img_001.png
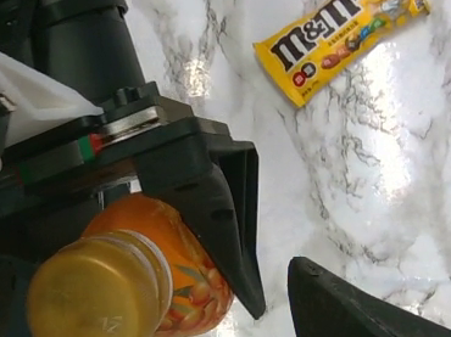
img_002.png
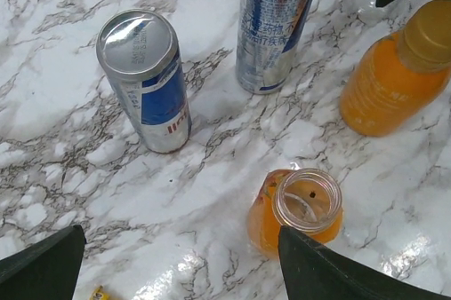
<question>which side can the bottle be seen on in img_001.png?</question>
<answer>left</answer>
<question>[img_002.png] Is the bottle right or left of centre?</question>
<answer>right</answer>
